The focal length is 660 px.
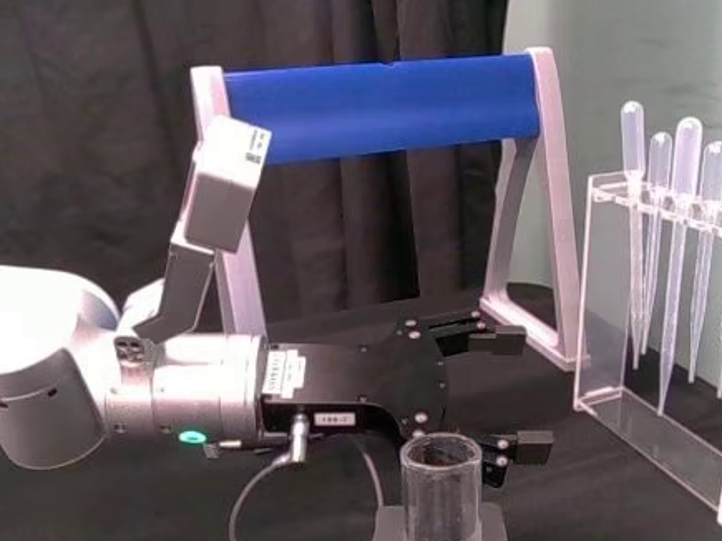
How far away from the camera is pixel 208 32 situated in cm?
107.9

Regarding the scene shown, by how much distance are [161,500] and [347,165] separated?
65.7cm

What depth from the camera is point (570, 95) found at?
115.8 cm

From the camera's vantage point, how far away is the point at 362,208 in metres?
1.030

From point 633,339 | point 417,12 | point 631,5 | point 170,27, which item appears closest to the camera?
point 633,339

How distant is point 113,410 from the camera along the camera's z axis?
328 millimetres

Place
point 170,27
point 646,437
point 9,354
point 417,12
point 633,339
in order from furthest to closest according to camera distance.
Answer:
point 170,27 > point 417,12 > point 633,339 > point 646,437 > point 9,354

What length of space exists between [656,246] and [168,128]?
87.7 cm

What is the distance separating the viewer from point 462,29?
2.754ft

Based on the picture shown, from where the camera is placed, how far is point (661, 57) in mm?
919

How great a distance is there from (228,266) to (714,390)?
0.407m

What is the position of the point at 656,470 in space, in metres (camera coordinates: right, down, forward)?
(0.206, 0.140, 0.439)

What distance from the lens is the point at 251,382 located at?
330 millimetres

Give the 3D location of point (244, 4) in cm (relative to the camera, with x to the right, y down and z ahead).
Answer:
(-18.3, -42.3, 106.4)

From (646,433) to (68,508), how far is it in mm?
420

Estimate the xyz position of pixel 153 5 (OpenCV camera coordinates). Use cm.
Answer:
(-32.2, -41.2, 105.0)

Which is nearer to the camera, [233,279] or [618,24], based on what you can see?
[233,279]

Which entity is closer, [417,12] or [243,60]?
[417,12]

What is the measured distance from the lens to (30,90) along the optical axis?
1.060m

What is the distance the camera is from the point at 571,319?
1.881 ft

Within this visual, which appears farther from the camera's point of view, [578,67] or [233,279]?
[578,67]

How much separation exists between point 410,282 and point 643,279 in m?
0.619

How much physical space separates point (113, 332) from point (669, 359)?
361mm
